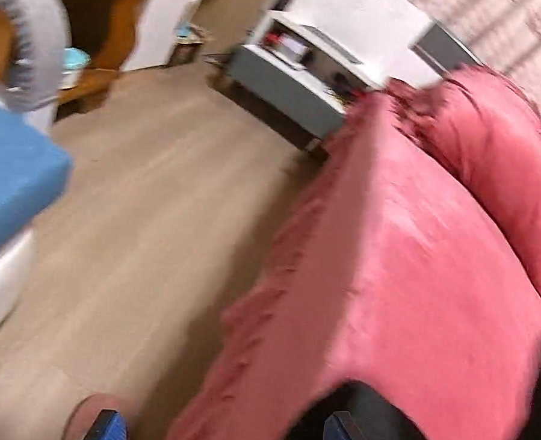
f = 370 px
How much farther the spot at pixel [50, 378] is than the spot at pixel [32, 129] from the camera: eleven centimetres.
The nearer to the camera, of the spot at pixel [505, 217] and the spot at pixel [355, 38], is the spot at pixel [505, 217].
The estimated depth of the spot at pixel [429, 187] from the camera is seventy-five centimetres.
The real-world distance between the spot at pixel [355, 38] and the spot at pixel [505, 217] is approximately one hundred ten centimetres.
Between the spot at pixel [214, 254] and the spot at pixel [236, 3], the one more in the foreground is the spot at pixel [214, 254].
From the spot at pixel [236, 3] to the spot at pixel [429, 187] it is one hundred fifty-two centimetres.
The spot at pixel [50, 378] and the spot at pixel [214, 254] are fifty-two centimetres apart.
